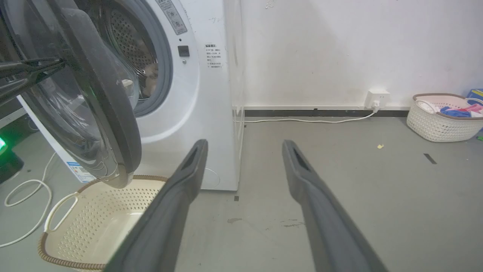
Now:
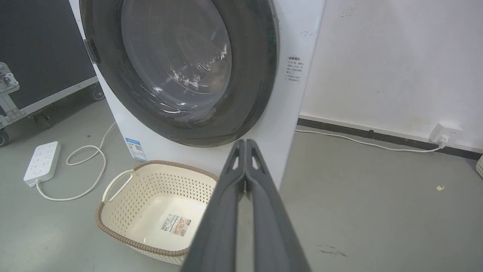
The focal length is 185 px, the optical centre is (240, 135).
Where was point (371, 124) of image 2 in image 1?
[314, 103]
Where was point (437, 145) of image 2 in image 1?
[372, 110]
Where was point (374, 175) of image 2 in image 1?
[323, 147]
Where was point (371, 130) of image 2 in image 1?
[315, 109]
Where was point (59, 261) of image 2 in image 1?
out of view
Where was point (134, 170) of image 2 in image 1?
[78, 192]
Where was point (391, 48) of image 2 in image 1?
[314, 31]
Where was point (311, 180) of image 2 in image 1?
[269, 164]
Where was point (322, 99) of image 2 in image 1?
[267, 88]
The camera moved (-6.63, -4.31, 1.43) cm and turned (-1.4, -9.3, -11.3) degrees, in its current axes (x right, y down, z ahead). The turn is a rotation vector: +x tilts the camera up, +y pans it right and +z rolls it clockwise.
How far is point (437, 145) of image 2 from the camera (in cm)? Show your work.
Same point in image 1: (372, 110)
Lens distortion: too large to triangulate
Depth by eye ≈ 83.3 cm
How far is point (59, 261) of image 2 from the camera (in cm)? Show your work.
Same point in image 1: out of view, so can't triangulate
Depth by eye ≈ 48.7 cm
